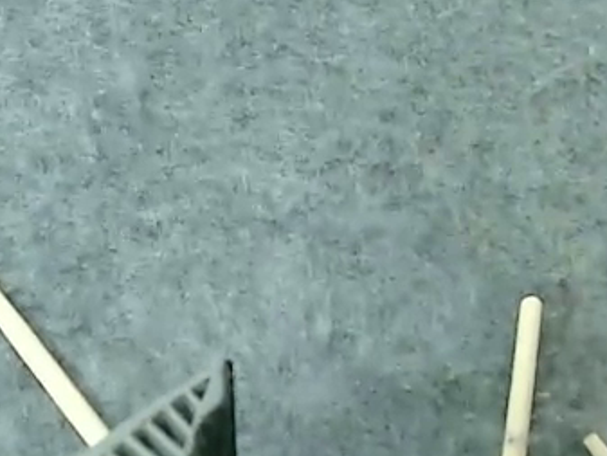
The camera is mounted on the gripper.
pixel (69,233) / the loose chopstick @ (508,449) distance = 12.2 cm.
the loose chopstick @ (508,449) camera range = 19.2 cm.
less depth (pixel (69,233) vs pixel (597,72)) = Pixel (69,233).
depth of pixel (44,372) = 19.2 cm.
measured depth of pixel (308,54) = 24.6 cm.
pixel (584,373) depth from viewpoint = 20.6 cm.
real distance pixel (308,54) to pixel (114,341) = 10.5 cm.
